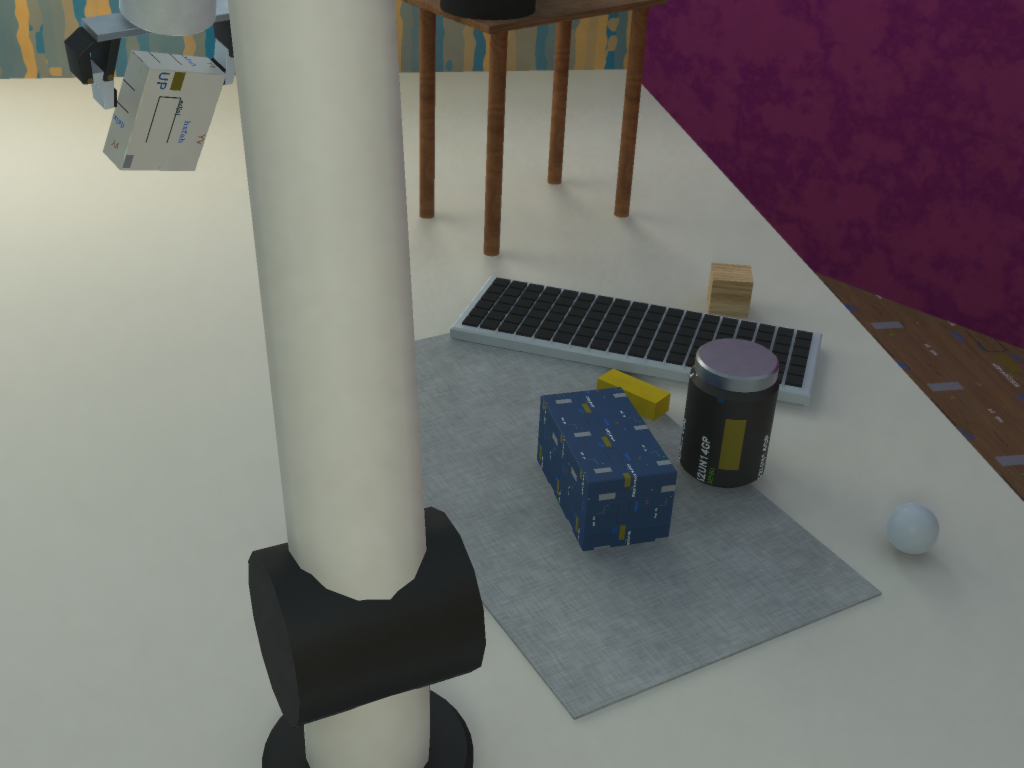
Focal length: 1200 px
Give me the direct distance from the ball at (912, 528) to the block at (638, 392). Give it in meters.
0.281 m
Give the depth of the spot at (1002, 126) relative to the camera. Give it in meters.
3.047 m
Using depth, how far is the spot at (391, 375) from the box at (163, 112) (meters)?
0.428 m
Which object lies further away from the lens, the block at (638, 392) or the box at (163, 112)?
the block
